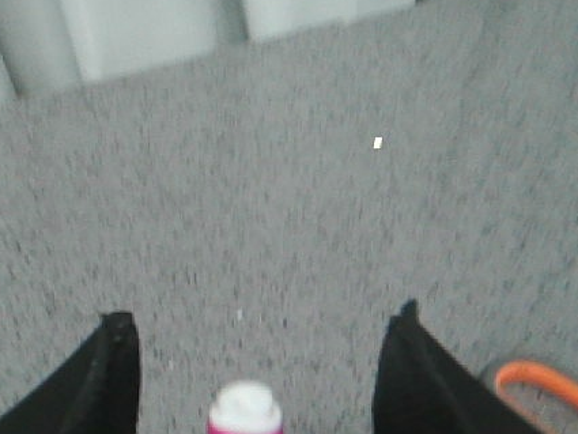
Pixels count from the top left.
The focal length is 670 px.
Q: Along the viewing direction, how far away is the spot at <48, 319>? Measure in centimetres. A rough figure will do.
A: 28
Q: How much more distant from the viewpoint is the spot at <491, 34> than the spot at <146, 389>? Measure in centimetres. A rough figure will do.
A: 18
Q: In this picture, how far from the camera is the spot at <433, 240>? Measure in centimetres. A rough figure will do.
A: 32
